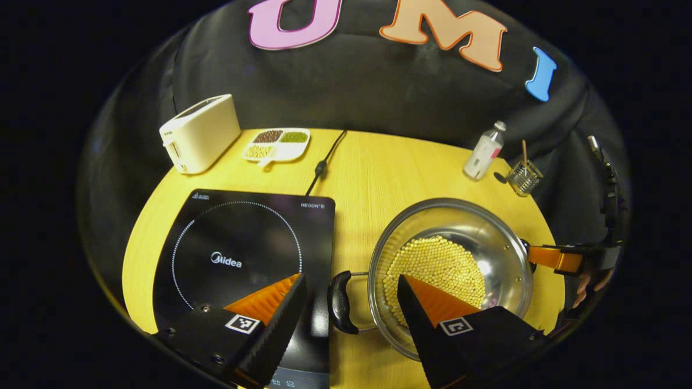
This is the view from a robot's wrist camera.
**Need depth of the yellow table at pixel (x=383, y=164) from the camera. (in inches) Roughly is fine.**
Around 16 inches

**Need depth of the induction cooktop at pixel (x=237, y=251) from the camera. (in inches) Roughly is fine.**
Around 7 inches

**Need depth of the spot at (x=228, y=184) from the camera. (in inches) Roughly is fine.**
Around 13 inches

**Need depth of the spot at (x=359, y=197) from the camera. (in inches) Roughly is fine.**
Around 13 inches

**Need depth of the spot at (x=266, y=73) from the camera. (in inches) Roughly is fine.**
Around 14 inches

